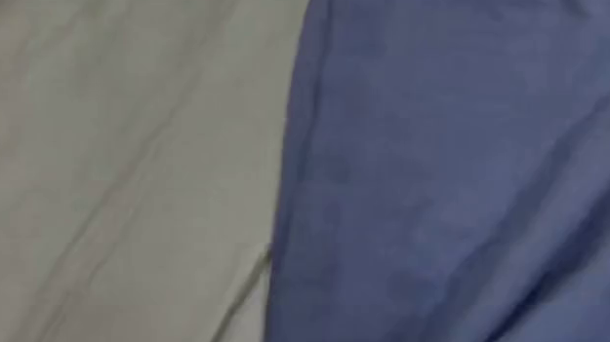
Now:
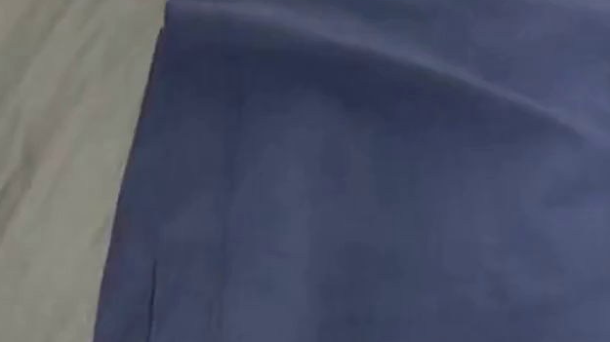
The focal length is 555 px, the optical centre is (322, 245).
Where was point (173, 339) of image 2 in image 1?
[302, 165]
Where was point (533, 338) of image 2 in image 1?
[507, 173]
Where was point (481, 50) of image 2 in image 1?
[475, 48]
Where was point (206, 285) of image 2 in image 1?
[321, 143]
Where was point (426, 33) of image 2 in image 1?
[442, 40]
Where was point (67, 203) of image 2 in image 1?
[235, 108]
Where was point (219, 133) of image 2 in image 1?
[325, 80]
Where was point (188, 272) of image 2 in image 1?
[310, 137]
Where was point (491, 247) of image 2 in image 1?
[480, 133]
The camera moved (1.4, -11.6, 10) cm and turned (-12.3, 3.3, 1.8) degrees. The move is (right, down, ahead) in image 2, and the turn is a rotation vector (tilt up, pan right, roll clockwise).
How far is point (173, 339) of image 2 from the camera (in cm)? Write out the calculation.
Same point in image 1: (302, 165)
Lens distortion: small
Corrected for the turn = (302, 165) rotated by (12.3, -3.3, -1.8) degrees = (263, 38)
Disparity in y = 38 - 339 = -301 px
Pixels from centre = 38 - 245 = -207 px
Depth = (focal length * move down - pixels from centre * move ahead) / disparity = (555 * (-11.6) - (-207) * 10) / (-301) = (-6438 - (-2070)) / (-301) = -4368 / (-301) = 14.5 cm
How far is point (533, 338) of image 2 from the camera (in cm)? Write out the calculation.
Same point in image 1: (507, 173)
Lens distortion: too large to triangulate
Depth by eye: about 14.3 cm
